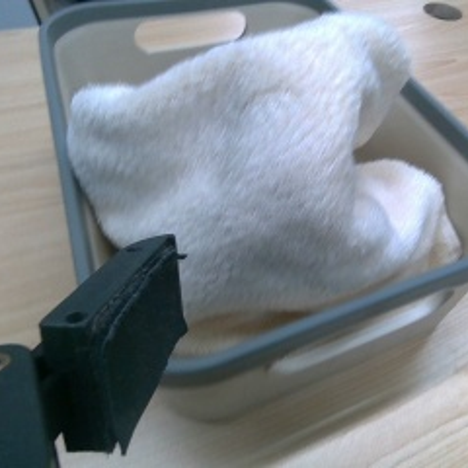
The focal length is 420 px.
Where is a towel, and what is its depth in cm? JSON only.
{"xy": [211, 149], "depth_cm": 15.0}
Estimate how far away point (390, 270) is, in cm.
16.4
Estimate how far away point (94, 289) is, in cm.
7.3
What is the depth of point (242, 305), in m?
0.155
